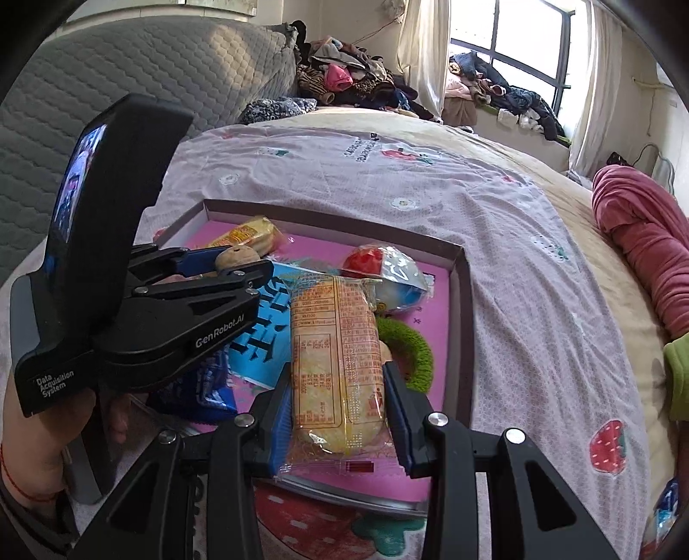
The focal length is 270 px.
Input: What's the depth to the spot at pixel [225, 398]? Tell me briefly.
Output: Measured from the camera, the spot at pixel [225, 398] is 5.8 in away.
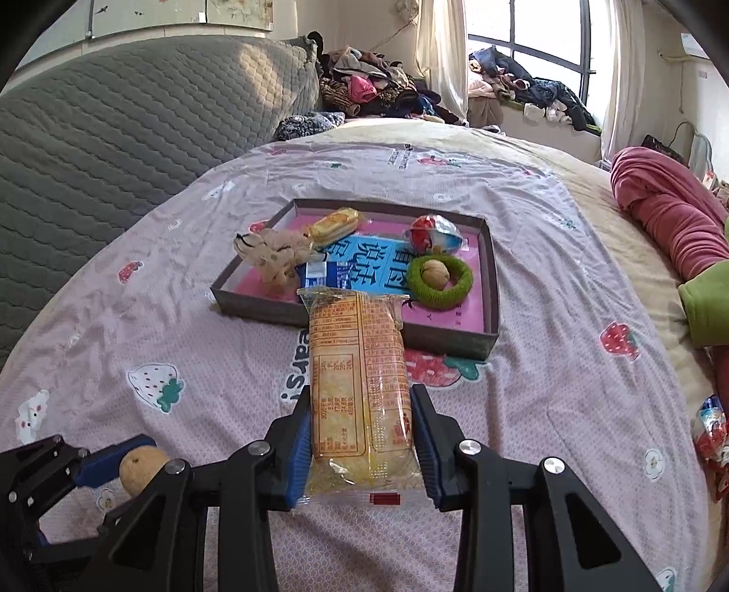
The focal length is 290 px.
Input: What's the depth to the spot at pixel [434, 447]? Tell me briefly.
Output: Measured from the camera, the spot at pixel [434, 447] is 3.0 in away.
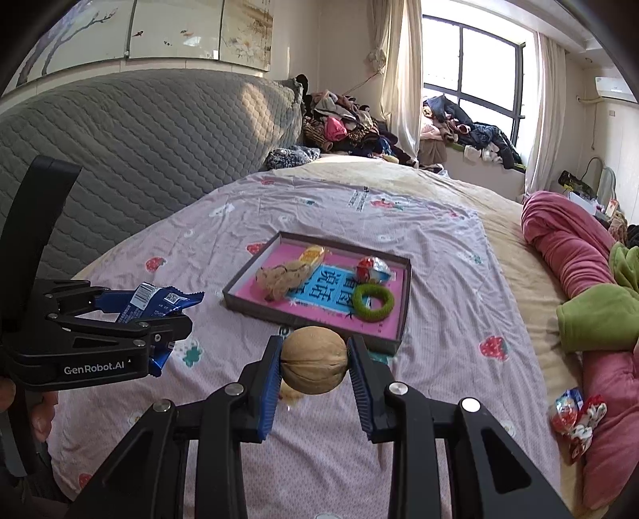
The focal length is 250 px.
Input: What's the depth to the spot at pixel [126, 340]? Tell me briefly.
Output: Measured from the camera, the spot at pixel [126, 340] is 3.8 in away.
